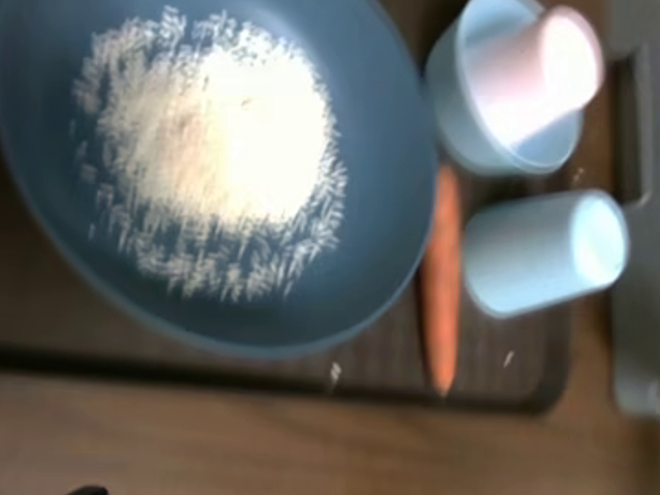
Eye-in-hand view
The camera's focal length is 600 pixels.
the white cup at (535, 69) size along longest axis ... 8 cm
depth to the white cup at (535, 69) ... 34 cm
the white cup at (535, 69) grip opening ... 6 cm
